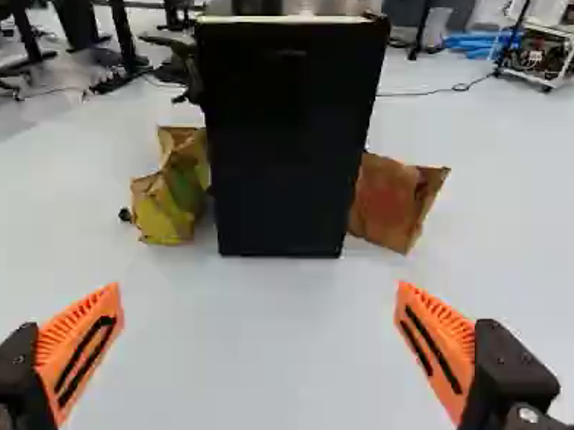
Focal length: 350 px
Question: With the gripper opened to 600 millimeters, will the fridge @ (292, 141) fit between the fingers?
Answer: yes

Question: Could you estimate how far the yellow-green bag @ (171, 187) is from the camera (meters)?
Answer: 1.350 meters

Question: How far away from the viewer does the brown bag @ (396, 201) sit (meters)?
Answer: 1.310 meters

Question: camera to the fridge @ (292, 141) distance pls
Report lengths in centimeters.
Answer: 100.8 centimeters

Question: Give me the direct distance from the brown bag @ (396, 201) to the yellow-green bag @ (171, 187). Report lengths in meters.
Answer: 0.857 meters

